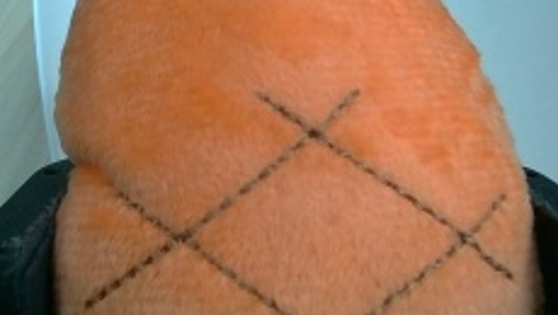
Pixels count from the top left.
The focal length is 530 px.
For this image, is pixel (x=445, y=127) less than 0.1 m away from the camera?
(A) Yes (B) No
(A) Yes
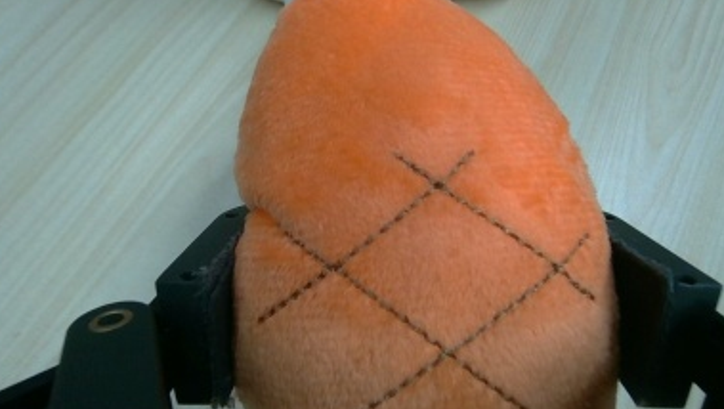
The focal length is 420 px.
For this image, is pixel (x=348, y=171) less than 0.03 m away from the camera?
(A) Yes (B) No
(B) No
